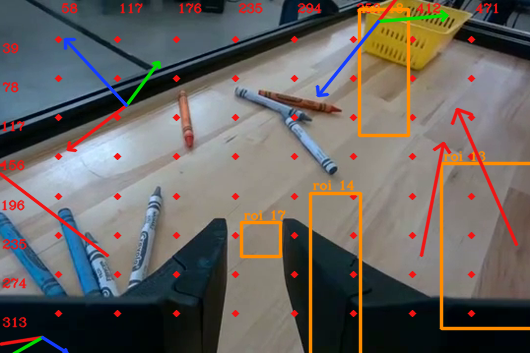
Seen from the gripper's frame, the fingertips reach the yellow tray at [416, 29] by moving two hundred thirty-six millimetres to the right, one hundred millimetres up and three hundred sixty-four millimetres forward.
